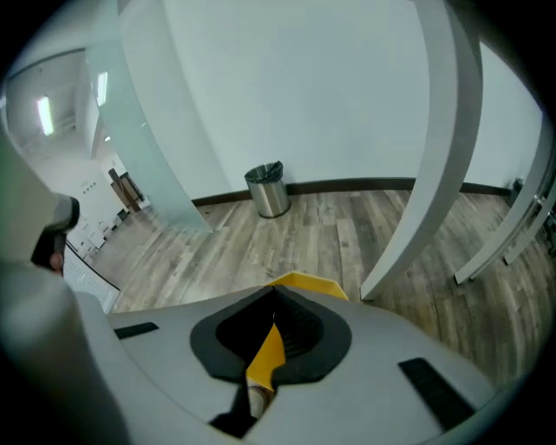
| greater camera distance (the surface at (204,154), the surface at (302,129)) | the surface at (204,154) |
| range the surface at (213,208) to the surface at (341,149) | 117 centimeters |
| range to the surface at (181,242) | 93 centimeters |
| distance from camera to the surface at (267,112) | 64 centimeters |
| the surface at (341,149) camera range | 71 centimeters |
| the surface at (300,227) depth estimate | 76 centimeters |
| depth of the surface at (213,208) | 118 centimeters |
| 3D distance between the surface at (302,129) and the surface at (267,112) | 23 centimeters |
